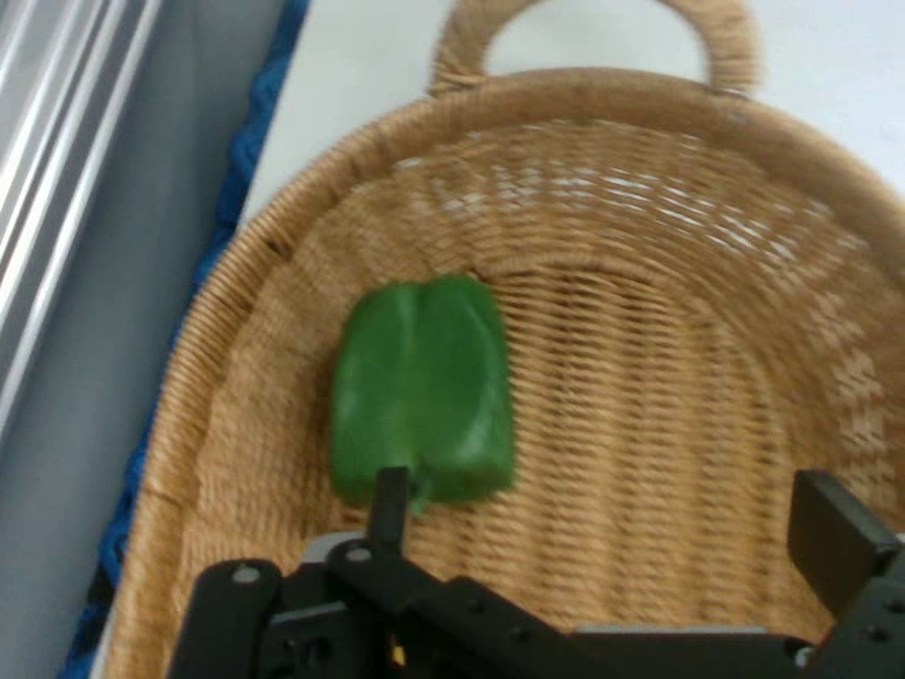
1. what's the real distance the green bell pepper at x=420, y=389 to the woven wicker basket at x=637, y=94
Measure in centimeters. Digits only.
12.7
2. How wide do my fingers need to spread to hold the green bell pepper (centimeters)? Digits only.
5.9
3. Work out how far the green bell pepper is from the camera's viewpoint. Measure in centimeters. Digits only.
28.2
